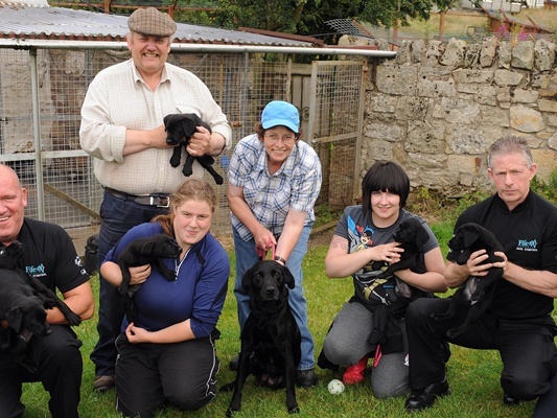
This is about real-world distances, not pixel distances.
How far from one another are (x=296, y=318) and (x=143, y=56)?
175cm

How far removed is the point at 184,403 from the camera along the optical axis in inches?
161

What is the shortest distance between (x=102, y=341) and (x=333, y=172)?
209 inches

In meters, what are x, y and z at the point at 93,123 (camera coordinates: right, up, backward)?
(-1.01, 0.47, -4.29)

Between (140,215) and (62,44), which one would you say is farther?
(62,44)

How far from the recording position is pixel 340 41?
982 cm

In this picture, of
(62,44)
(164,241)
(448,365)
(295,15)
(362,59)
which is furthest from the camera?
(295,15)

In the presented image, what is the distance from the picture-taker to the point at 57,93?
763 centimetres

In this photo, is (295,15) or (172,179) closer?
(172,179)

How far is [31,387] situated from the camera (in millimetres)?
4518

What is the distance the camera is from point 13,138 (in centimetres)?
775

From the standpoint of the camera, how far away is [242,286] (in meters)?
4.33

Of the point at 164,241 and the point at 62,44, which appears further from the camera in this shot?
the point at 62,44

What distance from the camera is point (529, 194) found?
4092 mm

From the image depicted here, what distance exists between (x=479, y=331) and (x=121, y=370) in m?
1.95

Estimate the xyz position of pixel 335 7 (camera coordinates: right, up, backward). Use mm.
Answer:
(956, 3344, -12762)

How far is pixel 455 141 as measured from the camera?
8.85 metres

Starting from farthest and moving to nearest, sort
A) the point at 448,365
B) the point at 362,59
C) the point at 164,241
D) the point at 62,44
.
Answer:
the point at 362,59
the point at 62,44
the point at 448,365
the point at 164,241

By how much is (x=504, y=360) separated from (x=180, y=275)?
70.4 inches

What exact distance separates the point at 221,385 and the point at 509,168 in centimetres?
209

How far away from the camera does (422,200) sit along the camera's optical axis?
30.3ft

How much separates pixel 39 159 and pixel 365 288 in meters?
3.30

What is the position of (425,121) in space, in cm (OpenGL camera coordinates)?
(174, 103, -903)
